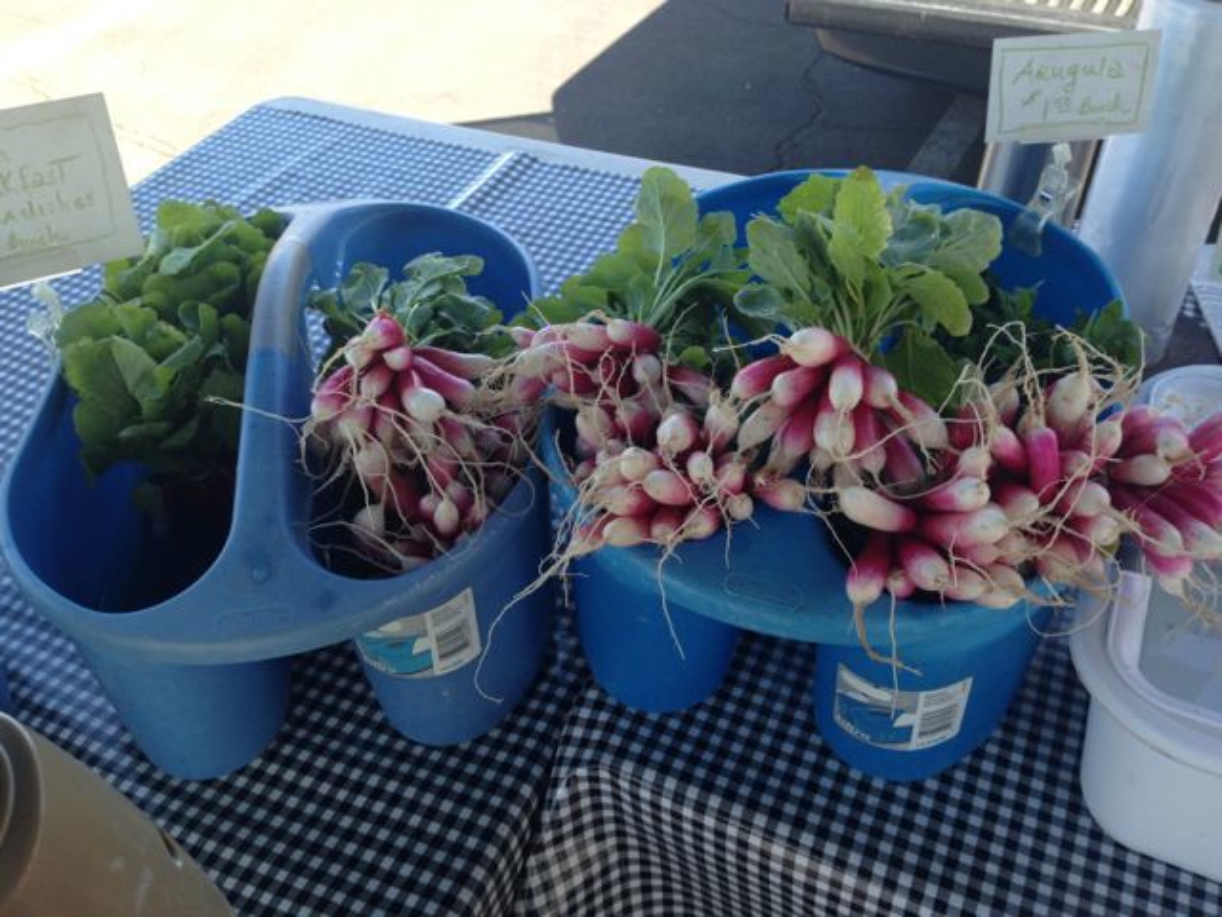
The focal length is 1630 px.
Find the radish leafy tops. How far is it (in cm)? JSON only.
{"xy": [661, 274], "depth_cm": 111.9}
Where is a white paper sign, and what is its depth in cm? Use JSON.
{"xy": [1072, 86], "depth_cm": 115.8}
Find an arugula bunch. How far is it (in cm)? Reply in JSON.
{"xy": [167, 342], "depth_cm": 115.4}
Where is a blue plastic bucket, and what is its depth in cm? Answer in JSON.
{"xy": [802, 556], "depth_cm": 102.3}
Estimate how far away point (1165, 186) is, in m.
1.296
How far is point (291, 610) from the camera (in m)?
1.026
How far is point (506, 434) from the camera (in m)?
1.122
